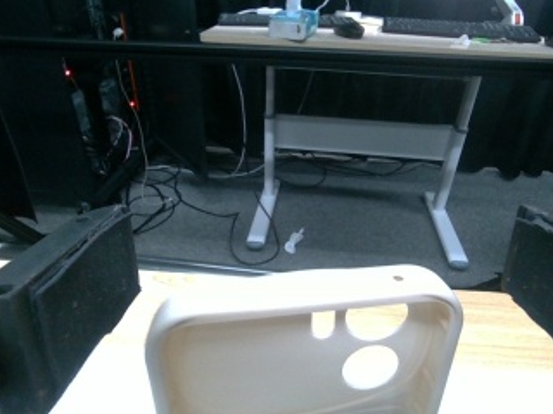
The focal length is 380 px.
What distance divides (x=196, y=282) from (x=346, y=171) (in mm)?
1649

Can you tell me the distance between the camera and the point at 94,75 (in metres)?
1.66

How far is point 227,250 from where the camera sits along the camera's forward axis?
1412mm

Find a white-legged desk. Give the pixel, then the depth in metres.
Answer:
[372, 130], 1.544 metres

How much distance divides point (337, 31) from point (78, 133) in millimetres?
1013

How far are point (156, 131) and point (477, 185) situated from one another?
165.4 centimetres

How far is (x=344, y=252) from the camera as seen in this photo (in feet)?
4.62

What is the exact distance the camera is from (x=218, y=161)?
201.6 centimetres

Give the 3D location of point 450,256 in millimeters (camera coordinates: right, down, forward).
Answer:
(628, 178, 1336)

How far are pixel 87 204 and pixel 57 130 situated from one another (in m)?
0.33

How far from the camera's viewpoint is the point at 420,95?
156.2 centimetres

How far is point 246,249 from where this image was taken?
141.7 centimetres

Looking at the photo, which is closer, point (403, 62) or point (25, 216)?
point (403, 62)

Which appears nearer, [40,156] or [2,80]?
[2,80]

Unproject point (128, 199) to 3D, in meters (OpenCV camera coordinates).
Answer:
(-0.661, -0.035, 1.702)

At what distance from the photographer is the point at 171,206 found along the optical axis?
5.440 ft

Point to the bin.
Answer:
(303, 354)

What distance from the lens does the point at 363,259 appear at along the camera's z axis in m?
1.37

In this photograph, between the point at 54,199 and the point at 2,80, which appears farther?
the point at 54,199
